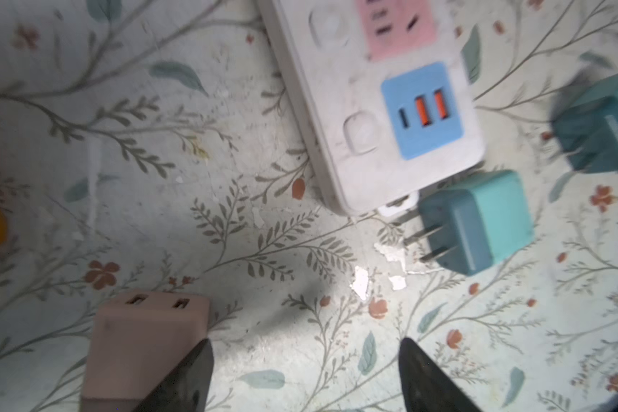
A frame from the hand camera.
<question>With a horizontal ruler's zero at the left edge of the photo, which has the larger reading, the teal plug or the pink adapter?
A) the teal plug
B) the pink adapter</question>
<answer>A</answer>
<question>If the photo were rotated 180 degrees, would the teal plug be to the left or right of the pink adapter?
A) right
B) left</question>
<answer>B</answer>
